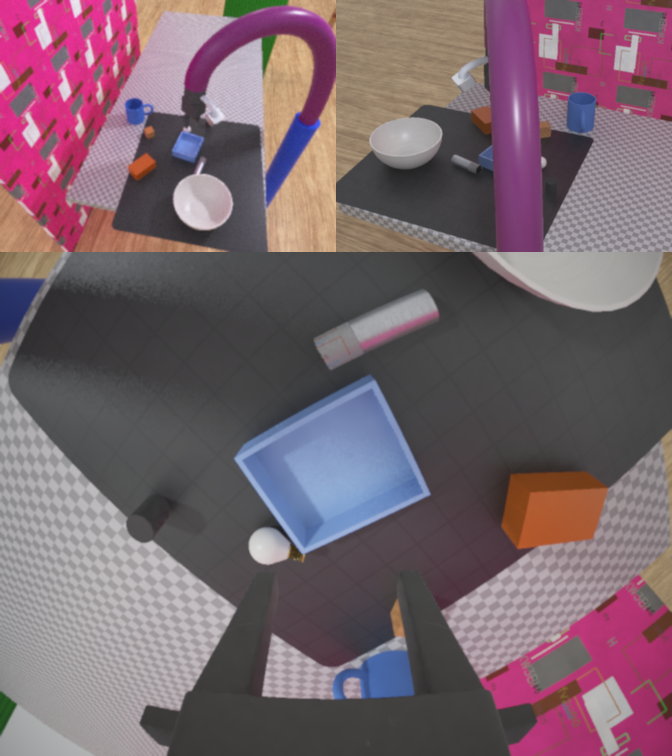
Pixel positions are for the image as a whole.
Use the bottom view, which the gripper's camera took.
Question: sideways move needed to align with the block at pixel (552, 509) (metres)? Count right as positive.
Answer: +0.152

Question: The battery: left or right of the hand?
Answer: right

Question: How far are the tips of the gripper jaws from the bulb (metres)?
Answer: 0.132

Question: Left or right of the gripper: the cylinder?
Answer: left

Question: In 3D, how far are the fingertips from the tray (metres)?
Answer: 0.129

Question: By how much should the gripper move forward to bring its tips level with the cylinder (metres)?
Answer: 0.100

